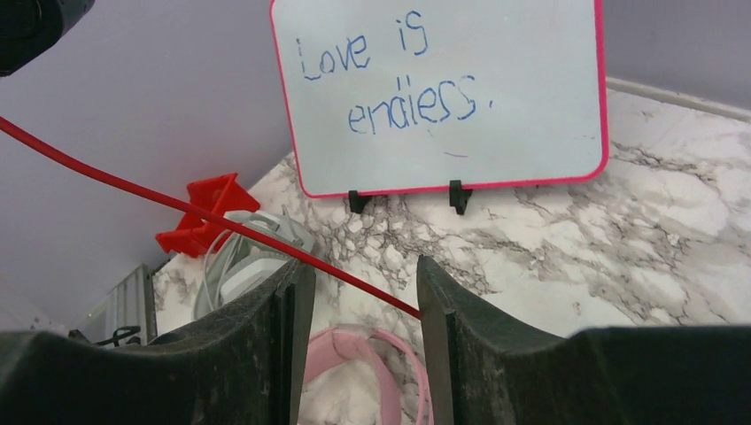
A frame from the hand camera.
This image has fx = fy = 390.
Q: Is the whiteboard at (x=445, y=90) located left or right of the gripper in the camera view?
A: right
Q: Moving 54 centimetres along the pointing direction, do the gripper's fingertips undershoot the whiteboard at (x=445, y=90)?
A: Nope
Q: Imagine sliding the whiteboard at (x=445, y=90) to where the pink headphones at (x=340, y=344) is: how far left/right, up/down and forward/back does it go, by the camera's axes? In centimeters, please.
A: left 12; down 28; back 4
